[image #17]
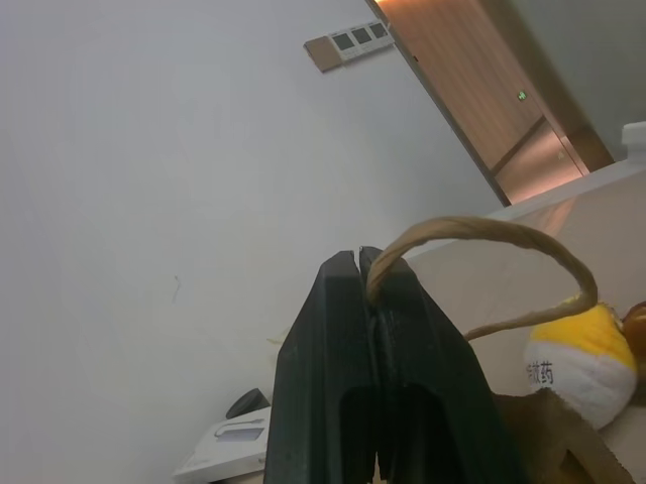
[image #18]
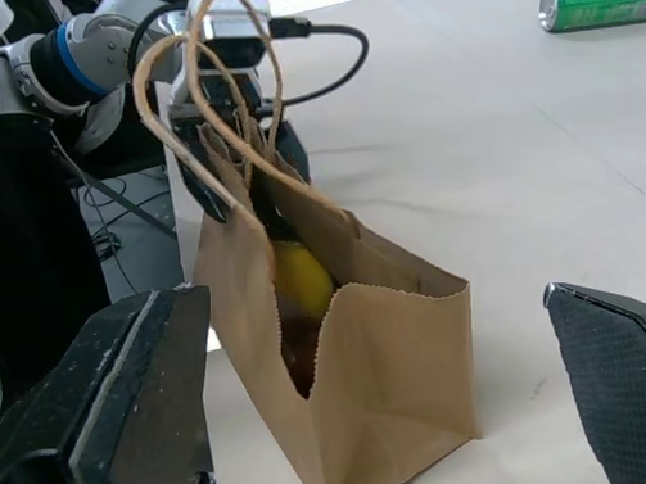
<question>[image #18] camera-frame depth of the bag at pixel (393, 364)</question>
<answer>about 226 millimeters</answer>
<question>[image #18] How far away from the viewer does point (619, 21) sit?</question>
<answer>about 588 millimeters</answer>
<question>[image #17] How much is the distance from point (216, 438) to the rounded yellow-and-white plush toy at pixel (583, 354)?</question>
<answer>about 509 millimeters</answer>
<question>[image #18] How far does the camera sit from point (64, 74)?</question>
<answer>about 406 millimeters</answer>
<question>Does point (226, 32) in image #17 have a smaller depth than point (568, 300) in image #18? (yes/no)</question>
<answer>no</answer>
